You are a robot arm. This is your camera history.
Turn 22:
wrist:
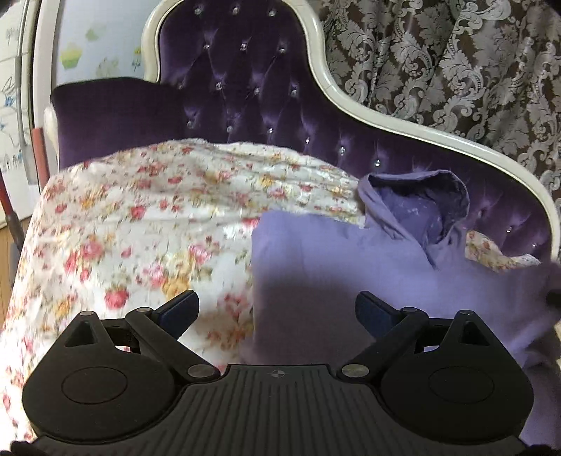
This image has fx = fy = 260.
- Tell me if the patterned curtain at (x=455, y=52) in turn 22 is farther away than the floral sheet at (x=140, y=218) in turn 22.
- Yes.
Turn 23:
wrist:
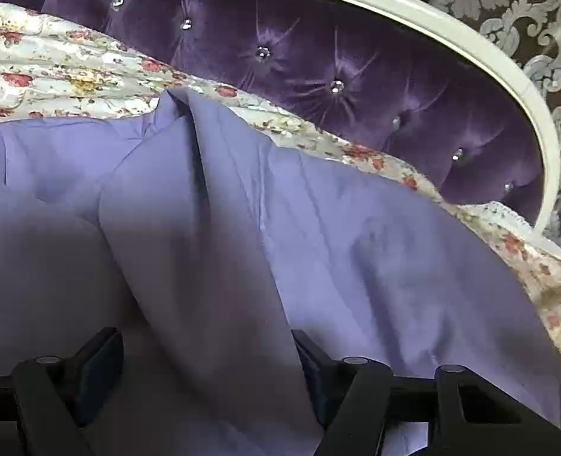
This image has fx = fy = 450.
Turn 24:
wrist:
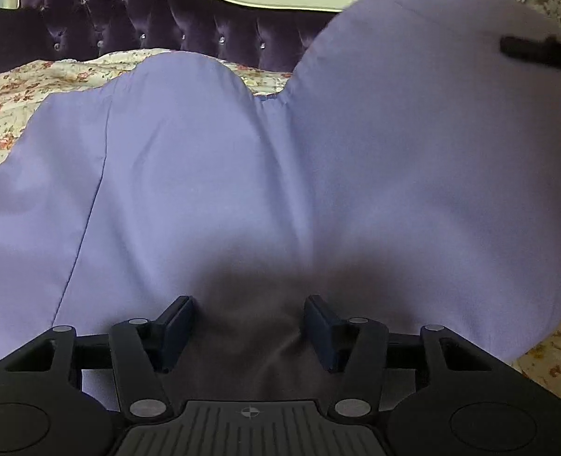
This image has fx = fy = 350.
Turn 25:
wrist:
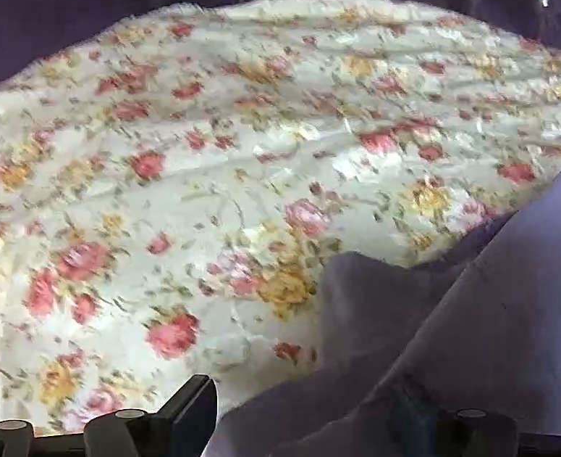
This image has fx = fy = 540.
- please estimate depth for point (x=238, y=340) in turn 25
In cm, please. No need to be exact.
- 24 cm.
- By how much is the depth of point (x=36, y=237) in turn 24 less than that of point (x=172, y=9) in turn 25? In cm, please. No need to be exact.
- 48 cm.
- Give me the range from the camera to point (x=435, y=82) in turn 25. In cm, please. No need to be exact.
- 46 cm.
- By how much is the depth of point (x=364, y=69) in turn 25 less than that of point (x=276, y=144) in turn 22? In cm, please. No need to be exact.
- 20 cm.
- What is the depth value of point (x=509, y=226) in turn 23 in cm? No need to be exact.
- 57 cm.
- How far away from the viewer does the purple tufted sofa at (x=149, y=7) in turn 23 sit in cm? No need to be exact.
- 48 cm.
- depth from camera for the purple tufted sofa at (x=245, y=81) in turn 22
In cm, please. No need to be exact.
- 59 cm.
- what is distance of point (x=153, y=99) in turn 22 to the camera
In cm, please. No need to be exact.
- 52 cm.
